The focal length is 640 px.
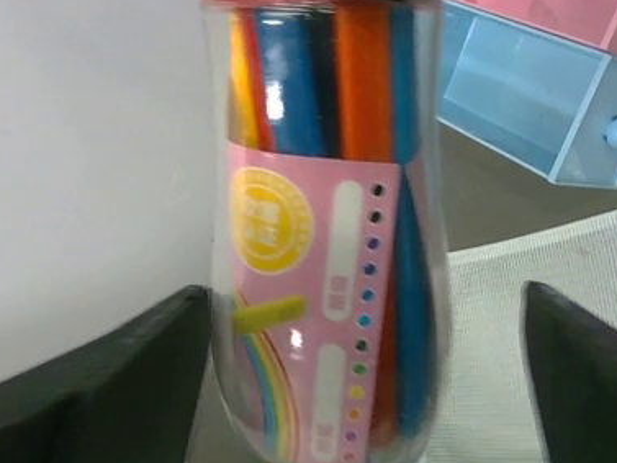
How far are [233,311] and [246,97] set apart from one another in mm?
42

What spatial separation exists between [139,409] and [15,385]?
0.021 metres

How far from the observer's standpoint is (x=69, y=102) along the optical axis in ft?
1.840

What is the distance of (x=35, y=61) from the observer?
1.752ft

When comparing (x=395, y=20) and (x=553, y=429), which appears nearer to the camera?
(x=395, y=20)

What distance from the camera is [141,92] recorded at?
1.947 feet

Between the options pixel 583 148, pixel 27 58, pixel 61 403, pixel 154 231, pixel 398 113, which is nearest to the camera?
pixel 61 403

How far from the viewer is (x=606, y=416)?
0.093 meters

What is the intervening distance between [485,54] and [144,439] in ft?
1.418

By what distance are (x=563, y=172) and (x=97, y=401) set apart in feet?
1.042

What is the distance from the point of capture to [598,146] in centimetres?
35.8

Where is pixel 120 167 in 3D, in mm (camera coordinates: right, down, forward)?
(-174, -60, 610)

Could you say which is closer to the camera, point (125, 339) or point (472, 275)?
point (125, 339)

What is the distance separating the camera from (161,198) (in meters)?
0.647

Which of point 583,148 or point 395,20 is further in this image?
point 583,148

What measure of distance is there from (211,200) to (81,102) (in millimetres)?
169

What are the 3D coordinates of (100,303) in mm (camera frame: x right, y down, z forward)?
(-205, 71, 653)

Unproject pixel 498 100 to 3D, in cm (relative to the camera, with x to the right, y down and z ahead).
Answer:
(14.1, -9.8, 46.4)

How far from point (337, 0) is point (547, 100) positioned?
37.5cm

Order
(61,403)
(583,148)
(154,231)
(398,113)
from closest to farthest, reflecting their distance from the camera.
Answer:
1. (61,403)
2. (398,113)
3. (583,148)
4. (154,231)

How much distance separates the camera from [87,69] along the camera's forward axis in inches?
22.03

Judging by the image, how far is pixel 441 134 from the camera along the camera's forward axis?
0.509 metres

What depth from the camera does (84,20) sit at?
543 millimetres
